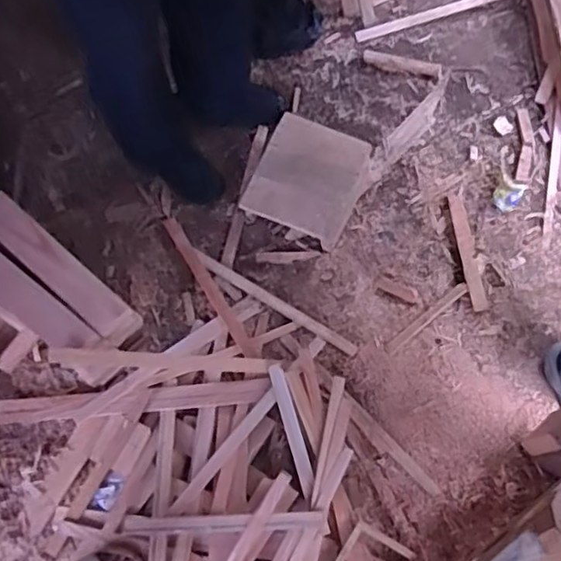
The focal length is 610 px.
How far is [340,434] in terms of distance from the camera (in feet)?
4.182

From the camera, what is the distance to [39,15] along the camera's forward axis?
6.042 feet

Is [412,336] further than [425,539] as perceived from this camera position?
Yes

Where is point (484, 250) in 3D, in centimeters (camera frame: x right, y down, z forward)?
(47.8, -7.0, 140.9)

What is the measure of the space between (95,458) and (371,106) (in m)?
1.041

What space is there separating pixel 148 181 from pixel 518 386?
100.5cm

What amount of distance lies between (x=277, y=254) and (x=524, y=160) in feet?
2.056

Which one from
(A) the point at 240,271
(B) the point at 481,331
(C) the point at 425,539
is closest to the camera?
(C) the point at 425,539

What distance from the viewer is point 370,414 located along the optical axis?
1.342 meters

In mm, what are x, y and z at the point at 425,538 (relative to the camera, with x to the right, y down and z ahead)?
(302, 541, 1195)

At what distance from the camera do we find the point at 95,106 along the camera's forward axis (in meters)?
1.700

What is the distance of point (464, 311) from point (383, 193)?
34.5 cm

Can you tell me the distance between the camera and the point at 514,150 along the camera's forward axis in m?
1.465

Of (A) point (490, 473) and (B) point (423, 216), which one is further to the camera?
(B) point (423, 216)

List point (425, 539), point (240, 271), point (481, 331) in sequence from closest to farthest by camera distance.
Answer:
point (425, 539) → point (481, 331) → point (240, 271)

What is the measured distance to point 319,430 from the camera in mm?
1304

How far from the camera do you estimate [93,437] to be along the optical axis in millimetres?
1412

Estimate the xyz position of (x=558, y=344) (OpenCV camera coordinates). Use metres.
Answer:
(0.633, 0.142, 1.317)

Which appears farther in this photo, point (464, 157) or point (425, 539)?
point (464, 157)

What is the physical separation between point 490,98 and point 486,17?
0.190m

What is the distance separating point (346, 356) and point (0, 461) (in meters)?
0.801

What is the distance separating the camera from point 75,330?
132.5 cm

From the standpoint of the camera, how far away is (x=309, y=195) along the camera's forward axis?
56.28 inches
